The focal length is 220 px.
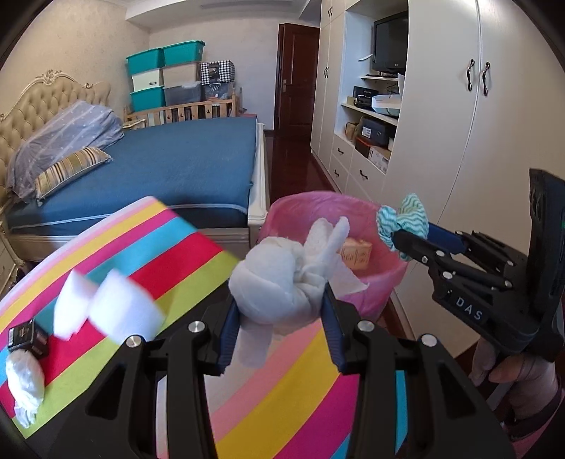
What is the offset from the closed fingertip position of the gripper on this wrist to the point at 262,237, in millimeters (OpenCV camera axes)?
(-28, -28, 166)

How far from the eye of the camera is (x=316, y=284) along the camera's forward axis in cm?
10.5

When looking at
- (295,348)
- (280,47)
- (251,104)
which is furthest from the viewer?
(251,104)

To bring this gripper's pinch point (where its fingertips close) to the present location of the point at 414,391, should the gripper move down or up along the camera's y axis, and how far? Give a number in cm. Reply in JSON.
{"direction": "down", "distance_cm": 1.9}

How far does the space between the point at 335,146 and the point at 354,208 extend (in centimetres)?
163.4

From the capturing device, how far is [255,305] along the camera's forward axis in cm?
9.2

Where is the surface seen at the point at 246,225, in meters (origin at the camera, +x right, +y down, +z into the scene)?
(-0.138, -0.027, 0.819)

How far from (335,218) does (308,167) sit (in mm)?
2295

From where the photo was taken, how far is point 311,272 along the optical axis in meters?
0.108

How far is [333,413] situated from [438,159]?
87.9cm

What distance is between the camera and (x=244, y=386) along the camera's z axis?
0.544 feet

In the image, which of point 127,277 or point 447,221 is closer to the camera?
point 127,277

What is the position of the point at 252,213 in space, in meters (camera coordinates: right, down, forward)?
(-0.109, -0.068, 0.772)

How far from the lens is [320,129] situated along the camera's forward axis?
2288 mm

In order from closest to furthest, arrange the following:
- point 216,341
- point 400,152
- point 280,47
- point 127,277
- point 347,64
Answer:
point 216,341
point 127,277
point 400,152
point 347,64
point 280,47

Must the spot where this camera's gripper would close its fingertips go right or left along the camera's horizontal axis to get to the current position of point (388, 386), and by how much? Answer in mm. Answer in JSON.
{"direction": "right", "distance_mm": 30}

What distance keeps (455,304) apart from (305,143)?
3.656 meters

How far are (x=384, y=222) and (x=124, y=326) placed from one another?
0.243 m

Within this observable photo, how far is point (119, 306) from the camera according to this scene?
14.6 centimetres

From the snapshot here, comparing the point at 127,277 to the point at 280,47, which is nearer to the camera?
the point at 127,277

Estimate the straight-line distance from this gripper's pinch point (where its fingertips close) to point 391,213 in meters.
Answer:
0.105

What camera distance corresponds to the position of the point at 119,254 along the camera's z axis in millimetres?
277

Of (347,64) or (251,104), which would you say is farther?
(251,104)

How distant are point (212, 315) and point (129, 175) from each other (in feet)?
3.418

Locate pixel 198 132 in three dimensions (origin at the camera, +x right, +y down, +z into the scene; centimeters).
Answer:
(-60.9, -71.8, 137.1)

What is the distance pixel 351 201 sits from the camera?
1.364 feet

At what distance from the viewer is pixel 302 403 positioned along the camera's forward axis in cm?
15.5
